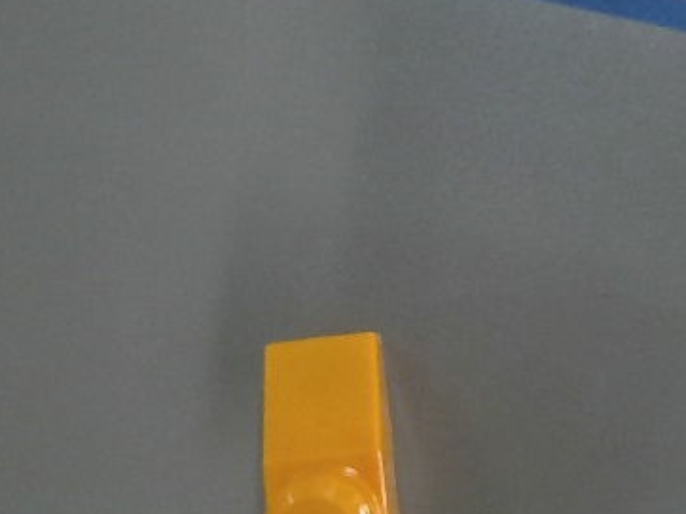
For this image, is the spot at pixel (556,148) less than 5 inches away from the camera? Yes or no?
No.

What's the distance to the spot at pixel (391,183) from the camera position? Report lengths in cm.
26.7 centimetres.

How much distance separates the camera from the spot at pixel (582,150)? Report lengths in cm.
26.1 centimetres.

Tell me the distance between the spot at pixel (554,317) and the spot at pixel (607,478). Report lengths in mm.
50 millimetres.

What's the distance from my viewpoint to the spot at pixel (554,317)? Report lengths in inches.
10.1 inches.

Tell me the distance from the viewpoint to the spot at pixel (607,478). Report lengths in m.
0.248 metres.

